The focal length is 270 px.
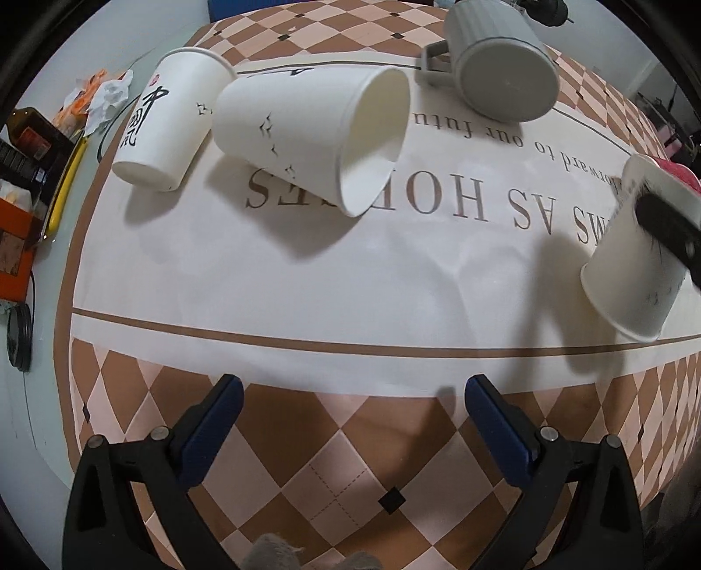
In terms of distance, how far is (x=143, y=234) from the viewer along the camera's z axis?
0.148m

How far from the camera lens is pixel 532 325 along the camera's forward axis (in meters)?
0.137

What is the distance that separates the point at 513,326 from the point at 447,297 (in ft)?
0.150

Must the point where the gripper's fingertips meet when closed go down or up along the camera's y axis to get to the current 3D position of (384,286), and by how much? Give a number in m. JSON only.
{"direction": "up", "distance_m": 0.040}

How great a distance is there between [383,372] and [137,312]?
0.543 ft

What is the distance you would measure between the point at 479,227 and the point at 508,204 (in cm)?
3.2

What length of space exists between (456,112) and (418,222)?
4.38 inches

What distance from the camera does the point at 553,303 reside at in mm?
139

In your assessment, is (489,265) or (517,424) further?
(489,265)

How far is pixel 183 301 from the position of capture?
141 millimetres

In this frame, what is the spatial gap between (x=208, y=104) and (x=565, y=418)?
308 mm

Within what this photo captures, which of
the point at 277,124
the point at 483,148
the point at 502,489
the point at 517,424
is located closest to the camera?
the point at 517,424

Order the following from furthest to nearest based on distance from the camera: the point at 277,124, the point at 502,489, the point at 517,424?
the point at 502,489
the point at 277,124
the point at 517,424

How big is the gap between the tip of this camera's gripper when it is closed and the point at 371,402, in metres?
0.022

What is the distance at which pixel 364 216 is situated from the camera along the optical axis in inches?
5.73

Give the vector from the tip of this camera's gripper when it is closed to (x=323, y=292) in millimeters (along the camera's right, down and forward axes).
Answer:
(-15, -37, 10)

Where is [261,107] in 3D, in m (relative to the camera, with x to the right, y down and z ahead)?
(-0.040, -0.083, 0.092)

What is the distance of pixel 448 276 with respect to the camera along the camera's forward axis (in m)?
0.142

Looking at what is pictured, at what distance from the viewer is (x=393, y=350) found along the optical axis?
0.136 meters

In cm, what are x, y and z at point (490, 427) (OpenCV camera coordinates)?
(5.3, 5.0, 8.5)

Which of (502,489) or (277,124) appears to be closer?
(277,124)

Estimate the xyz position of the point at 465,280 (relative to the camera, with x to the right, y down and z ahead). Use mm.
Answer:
(63, -9, 141)

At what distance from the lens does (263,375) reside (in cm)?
13.3

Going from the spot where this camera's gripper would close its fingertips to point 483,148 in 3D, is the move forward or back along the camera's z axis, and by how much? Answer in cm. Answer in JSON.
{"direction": "forward", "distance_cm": 2.6}

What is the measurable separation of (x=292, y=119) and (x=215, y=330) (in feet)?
0.380

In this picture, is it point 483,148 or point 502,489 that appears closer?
point 502,489

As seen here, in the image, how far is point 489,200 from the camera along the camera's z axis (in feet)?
0.489
